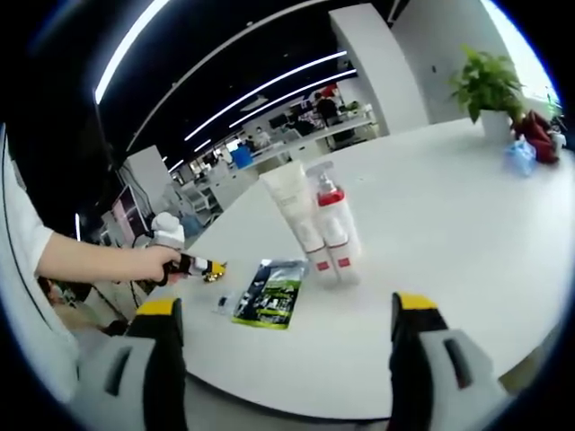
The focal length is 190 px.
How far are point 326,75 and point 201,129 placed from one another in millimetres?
4095

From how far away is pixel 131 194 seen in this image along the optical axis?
1.826ft

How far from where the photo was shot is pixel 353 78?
14.663ft

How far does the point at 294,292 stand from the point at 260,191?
764mm

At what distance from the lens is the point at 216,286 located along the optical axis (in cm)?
39.5

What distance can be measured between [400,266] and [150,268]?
40.2 cm

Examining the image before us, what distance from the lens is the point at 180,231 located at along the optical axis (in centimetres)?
35.3

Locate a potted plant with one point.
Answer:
(490,85)

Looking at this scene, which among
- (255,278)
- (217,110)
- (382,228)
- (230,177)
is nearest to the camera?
(382,228)

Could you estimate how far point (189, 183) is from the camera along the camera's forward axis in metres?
3.372

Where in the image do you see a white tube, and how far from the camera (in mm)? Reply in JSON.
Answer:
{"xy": [292, 208], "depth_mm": 256}

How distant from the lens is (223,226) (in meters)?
0.763

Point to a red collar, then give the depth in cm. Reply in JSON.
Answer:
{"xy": [331, 196], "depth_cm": 24.0}

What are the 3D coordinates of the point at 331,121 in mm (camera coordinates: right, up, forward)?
(895, 1794, 3246)

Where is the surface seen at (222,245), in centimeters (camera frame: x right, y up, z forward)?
(-20.9, -10.3, 59.3)

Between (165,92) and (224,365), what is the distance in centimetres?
366.5

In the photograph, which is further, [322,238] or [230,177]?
[230,177]

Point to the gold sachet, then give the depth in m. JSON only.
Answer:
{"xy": [216, 270], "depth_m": 0.400}

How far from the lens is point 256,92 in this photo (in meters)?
4.076

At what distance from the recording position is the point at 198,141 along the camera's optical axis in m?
4.853

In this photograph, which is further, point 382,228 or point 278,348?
point 382,228
